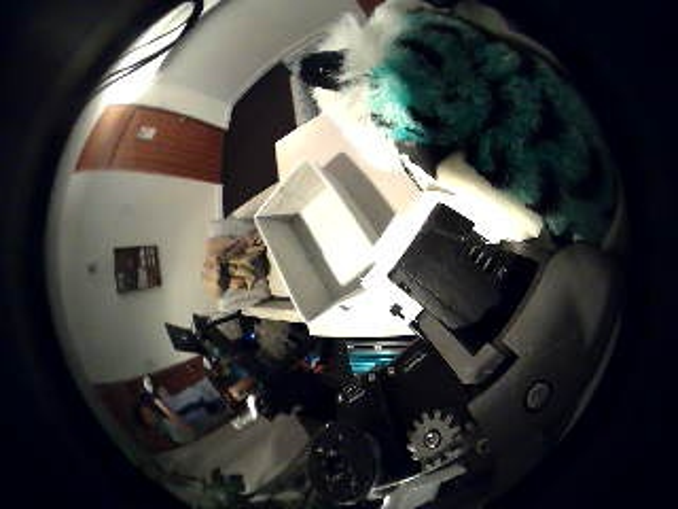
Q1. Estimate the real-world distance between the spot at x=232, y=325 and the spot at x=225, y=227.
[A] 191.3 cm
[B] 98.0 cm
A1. [A]

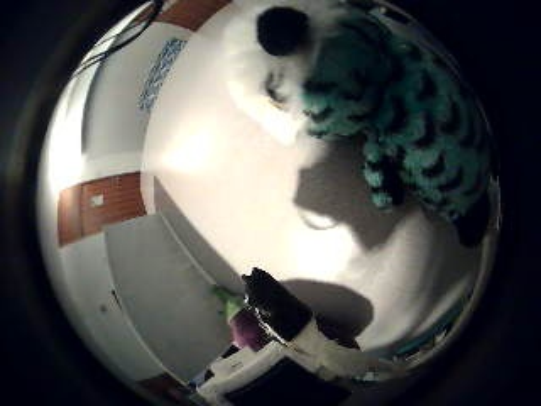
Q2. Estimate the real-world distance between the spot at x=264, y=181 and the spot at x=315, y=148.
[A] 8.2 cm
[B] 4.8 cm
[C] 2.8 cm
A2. [B]

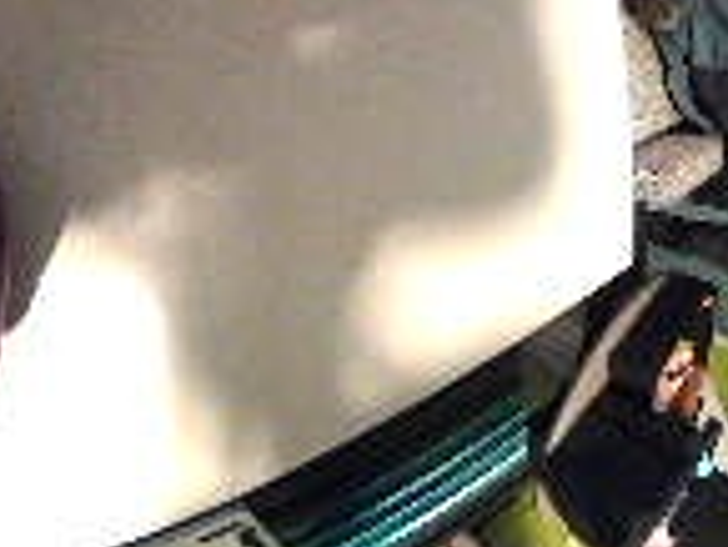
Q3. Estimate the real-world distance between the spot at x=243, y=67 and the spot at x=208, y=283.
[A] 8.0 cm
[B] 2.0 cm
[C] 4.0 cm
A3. [A]

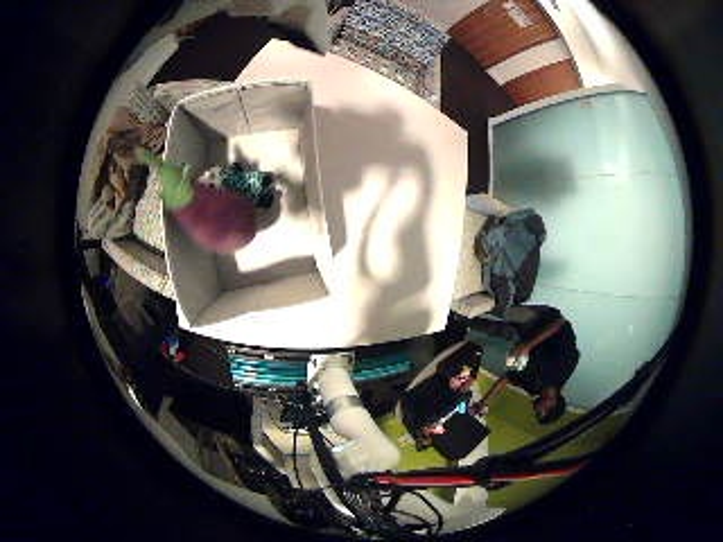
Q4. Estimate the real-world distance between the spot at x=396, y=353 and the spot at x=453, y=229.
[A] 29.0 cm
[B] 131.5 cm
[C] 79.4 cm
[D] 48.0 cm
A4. [D]

